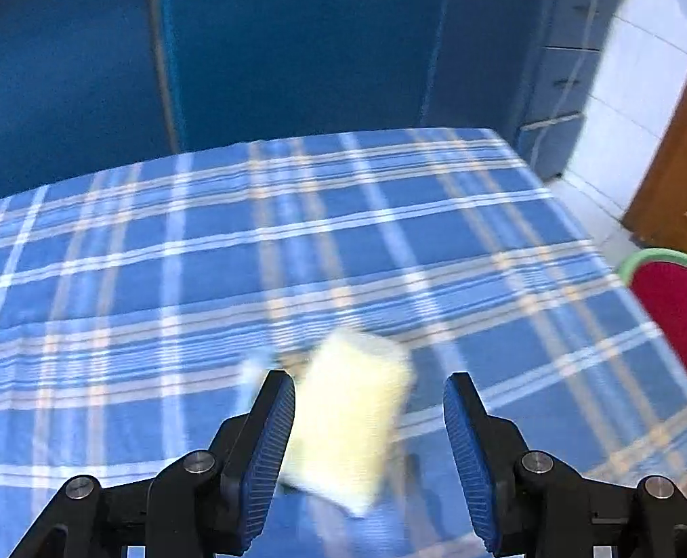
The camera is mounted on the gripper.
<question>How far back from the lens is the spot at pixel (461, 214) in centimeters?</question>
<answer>30.6cm</answer>
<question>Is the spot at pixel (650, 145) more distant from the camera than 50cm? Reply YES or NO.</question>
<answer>YES</answer>
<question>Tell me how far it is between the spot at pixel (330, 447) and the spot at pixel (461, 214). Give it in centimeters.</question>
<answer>20.8cm</answer>
